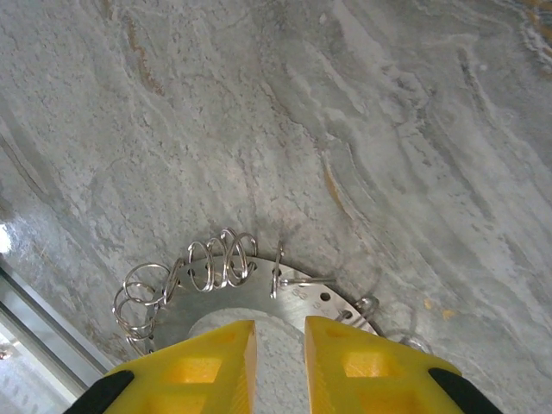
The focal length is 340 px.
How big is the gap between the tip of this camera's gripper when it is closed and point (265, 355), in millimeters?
80

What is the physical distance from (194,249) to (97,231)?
0.205ft

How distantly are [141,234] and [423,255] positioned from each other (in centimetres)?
13.1

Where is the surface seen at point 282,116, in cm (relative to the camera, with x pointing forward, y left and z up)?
(12.8, -0.2, 3.5)

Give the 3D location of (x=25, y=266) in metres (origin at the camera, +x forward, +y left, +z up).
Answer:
(0.215, 0.163, -0.038)

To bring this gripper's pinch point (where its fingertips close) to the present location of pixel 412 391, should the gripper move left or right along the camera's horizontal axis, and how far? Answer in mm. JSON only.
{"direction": "right", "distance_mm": 23}

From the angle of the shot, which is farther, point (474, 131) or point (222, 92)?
point (222, 92)

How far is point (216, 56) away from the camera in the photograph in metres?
0.130

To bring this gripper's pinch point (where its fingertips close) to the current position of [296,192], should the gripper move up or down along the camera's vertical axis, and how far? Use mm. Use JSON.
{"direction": "up", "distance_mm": 41}

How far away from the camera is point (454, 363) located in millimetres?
130

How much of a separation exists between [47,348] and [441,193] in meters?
0.273

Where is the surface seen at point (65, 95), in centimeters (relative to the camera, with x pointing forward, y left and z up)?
(16.4, 10.4, 5.5)

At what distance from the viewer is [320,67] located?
0.118 m

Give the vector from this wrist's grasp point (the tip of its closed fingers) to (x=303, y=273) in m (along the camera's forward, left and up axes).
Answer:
(0.048, -0.010, 0.008)

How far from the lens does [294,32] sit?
0.118 m

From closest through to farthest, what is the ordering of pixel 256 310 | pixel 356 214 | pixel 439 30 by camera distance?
pixel 439 30, pixel 356 214, pixel 256 310

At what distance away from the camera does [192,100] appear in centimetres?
13.9

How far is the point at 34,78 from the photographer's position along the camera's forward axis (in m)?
0.168

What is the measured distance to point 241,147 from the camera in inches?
5.41

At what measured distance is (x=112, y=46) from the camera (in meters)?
0.146

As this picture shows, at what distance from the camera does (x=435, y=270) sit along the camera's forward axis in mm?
123

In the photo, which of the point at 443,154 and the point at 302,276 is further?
the point at 302,276

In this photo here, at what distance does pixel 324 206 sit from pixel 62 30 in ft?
0.473

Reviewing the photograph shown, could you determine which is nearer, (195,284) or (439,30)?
(439,30)

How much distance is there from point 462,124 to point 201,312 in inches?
5.51

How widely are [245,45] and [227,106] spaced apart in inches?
0.93

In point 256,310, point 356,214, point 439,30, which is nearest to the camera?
point 439,30
